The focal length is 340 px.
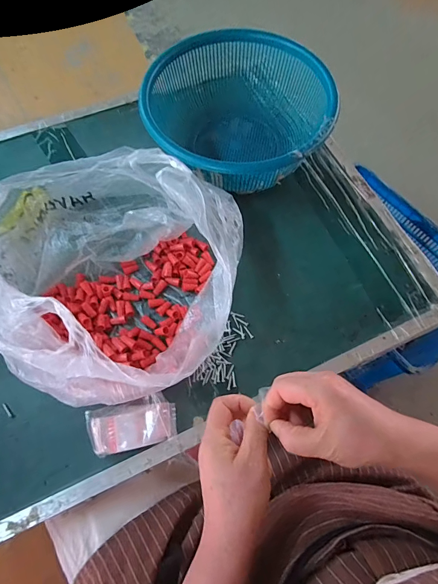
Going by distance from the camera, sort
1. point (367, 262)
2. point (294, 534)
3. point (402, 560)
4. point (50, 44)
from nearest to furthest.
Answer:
point (402, 560) → point (294, 534) → point (367, 262) → point (50, 44)

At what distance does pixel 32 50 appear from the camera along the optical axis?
1835 mm

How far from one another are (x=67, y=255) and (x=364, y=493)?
454mm

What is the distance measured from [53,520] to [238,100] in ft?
2.29

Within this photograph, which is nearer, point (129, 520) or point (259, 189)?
point (129, 520)

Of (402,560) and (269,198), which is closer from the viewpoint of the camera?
(402,560)

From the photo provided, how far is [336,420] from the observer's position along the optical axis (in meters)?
0.28

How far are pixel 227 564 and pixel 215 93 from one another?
648 mm

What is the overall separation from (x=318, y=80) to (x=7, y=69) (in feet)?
6.62

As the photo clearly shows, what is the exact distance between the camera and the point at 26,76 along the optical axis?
1.80 meters

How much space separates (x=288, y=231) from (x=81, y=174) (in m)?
0.32

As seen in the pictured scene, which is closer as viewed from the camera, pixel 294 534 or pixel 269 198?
pixel 294 534

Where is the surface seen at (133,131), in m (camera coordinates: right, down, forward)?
(-0.149, -0.280, 0.594)

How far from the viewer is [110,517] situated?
40.8cm

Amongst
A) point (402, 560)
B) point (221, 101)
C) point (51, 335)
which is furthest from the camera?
point (221, 101)

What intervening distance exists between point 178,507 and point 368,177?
1072 mm

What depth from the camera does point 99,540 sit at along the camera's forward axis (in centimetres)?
39.9

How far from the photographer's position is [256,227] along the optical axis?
516mm

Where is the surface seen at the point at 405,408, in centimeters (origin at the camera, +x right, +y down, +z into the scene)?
(65.1, 40.5, 118.5)

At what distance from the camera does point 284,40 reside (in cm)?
53.7

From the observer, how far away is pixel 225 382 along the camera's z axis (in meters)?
0.45

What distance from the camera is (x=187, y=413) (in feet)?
1.42

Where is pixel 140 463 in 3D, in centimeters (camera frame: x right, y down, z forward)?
(-9.3, 20.5, 40.5)
